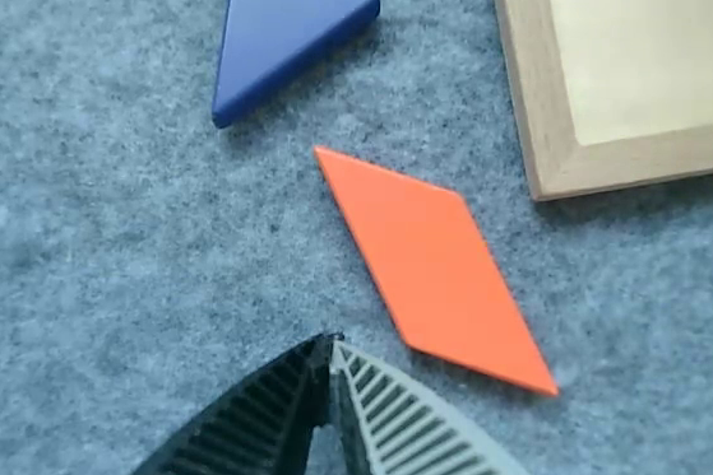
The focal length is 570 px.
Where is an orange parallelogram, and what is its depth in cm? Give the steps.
Position in the image: (441, 269)
Opposite edges: (381, 297), (486, 245)
Apparent span = √((486 − 381)² + (297 − 245)²) = 117 px
Real span ≈ 2.5 cm
Depth = focal length × real span ÷ apparent span = 570 × 2.5 ÷ 117 = 12.2 cm
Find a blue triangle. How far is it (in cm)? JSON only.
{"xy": [290, 22], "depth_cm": 12.7}
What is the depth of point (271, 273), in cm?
13.3
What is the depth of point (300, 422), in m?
0.102
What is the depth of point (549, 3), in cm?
12.8
